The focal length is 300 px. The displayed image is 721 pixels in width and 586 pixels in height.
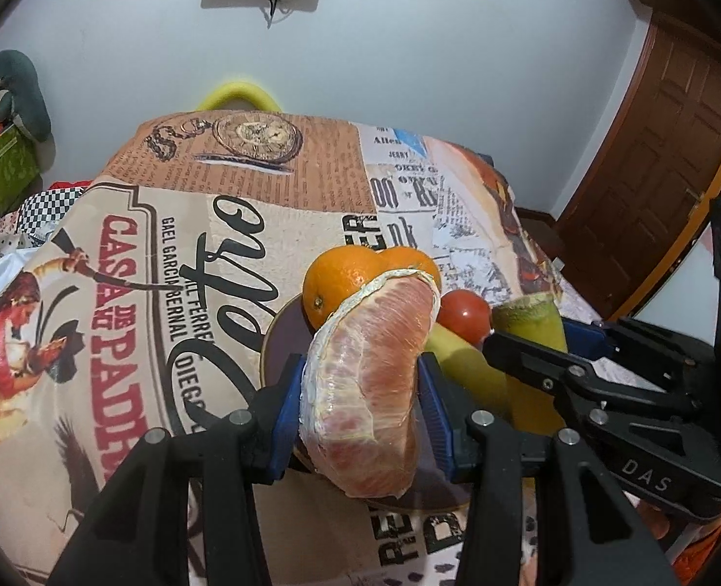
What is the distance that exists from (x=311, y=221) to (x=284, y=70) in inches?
36.53

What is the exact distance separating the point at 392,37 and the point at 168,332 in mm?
1199

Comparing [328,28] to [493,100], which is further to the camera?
[493,100]

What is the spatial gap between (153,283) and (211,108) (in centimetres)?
98.2

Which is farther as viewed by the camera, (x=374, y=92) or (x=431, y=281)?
(x=374, y=92)

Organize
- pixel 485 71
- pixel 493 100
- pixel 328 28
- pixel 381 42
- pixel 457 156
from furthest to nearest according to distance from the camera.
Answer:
pixel 493 100 → pixel 485 71 → pixel 381 42 → pixel 328 28 → pixel 457 156

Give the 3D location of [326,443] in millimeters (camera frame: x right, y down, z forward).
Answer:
(-11, 48, 87)

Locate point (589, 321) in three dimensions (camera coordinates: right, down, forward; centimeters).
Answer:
(29.0, 3.9, 29.8)

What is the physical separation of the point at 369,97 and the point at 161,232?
1.082 meters

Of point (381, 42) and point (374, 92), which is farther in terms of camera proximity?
point (374, 92)

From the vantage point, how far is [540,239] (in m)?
1.675

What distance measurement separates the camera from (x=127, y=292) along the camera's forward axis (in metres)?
0.184

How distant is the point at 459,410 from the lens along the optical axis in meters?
0.081

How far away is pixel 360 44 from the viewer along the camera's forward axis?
818 mm

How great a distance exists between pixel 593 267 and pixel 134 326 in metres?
2.173

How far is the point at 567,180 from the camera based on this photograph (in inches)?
63.96

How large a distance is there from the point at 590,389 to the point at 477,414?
0.047 m

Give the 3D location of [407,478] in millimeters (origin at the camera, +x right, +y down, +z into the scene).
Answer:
(17, 68, 93)

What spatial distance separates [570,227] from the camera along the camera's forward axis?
5.498 ft

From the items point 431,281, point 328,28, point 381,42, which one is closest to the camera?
point 431,281

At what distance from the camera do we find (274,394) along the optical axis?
3.54 inches

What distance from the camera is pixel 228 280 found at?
22.7 centimetres

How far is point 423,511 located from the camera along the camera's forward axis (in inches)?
4.55
